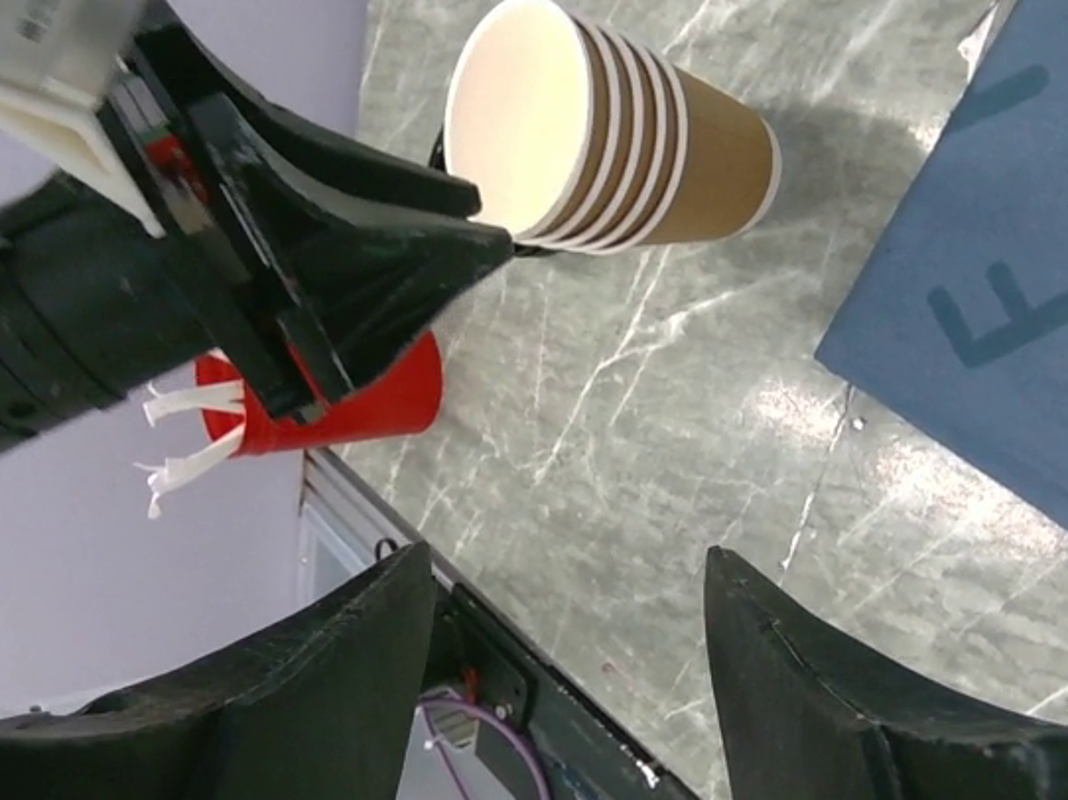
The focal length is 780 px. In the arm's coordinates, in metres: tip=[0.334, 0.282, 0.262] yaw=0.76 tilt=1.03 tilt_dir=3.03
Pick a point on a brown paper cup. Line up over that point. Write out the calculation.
Brown paper cup: at (527, 99)
Where the gripper would land: (1022, 452)
Offset right in the picture ~ -0.127 m
Offset up in the picture ~ 0.130 m
Picture right, in the arm's axes = (cos(yaw), sin(yaw)) = (cos(0.76), sin(0.76)) = (0.725, 0.689)
Picture up, in the arm's axes = (-sin(yaw), cos(yaw)) = (-0.689, 0.725)
Move = offset right * picture right + offset up * picture up = -0.127 * (0.725, 0.689) + 0.130 * (-0.689, 0.725) = (-0.182, 0.007) m
Goal = tip + move = (0.334, 0.282) + (-0.182, 0.007) = (0.152, 0.289) m
Distance to move = sqrt((-0.182)**2 + 0.007**2) = 0.182 m
Lined up before moving (within 0.02 m)? 0.182 >= 0.02, so no
